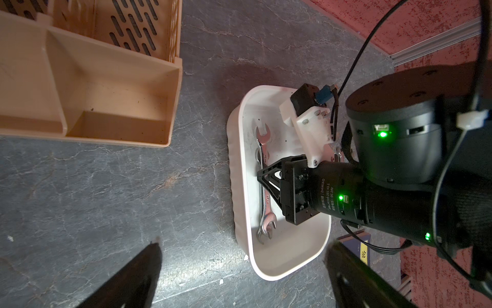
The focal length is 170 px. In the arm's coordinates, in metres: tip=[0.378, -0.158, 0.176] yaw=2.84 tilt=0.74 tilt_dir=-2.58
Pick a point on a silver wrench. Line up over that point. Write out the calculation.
Silver wrench: at (269, 217)
Where the gripper would land: (182, 200)
Gap right in the image: about 0.147 m
Gap up in the image: about -0.042 m
Image right, in the arm's axes = (cos(yaw), sin(yaw)) = (cos(2.84), sin(2.84)) = (-0.955, 0.297)
Image up, in the arm's axes = (-sin(yaw), cos(yaw)) = (-0.297, -0.955)
Move = gap right * image right + gap up * image up = 0.147 * (-0.955, 0.297) + (-0.042) * (-0.297, -0.955) = (-0.128, 0.084) m
Goal = tip + move = (0.378, -0.158) + (-0.128, 0.084) = (0.250, -0.074) m
Length of the move = sqrt((-0.128)^2 + 0.084^2) = 0.153 m
Lined up before moving (within 0.02 m)? 0.153 >= 0.02, so no
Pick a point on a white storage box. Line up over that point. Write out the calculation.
White storage box: at (296, 244)
Where the gripper would land: (182, 200)
Gap right in the image: about 0.179 m
Gap up in the image: about -0.081 m
Image right, in the arm's axes = (cos(yaw), sin(yaw)) = (cos(2.84), sin(2.84)) = (-0.955, 0.297)
Image up, in the arm's axes = (-sin(yaw), cos(yaw)) = (-0.297, -0.955)
Move = gap right * image right + gap up * image up = 0.179 * (-0.955, 0.297) + (-0.081) * (-0.297, -0.955) = (-0.147, 0.131) m
Goal = tip + move = (0.378, -0.158) + (-0.147, 0.131) = (0.231, -0.027) m
Length of the move = sqrt((-0.147)^2 + 0.131^2) = 0.197 m
Lined up before moving (within 0.02 m)? 0.197 >= 0.02, so no
